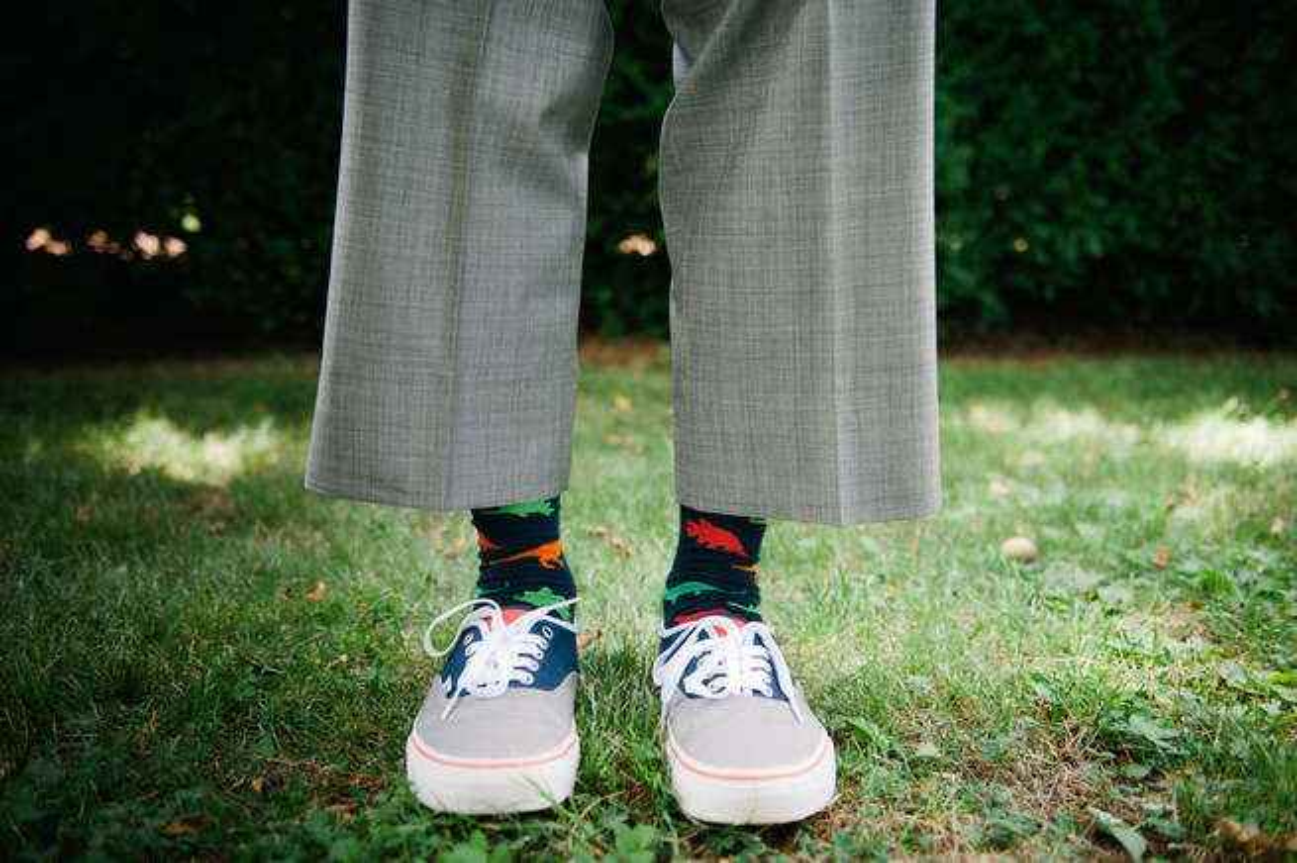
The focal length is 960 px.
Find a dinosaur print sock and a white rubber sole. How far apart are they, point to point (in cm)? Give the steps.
Dinosaur print sock: pixel (523, 557), depth: about 71.5 cm
White rubber sole: pixel (492, 778), depth: about 56.4 cm
Gap in the image plane: about 11.0 cm
Depth gap = 71.5 - 56.4 = 15.1 cm
Total distance = sqrt(gap in the image plane^2 + depth gap^2) = sqrt(11.0^2 + 15.1^2) = 18.7 cm
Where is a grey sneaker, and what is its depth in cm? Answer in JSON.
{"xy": [498, 713], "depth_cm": 60.6}
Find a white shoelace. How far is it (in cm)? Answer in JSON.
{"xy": [496, 648], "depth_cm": 66.1}
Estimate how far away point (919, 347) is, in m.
0.62
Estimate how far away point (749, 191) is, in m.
0.63
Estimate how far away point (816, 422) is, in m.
0.62
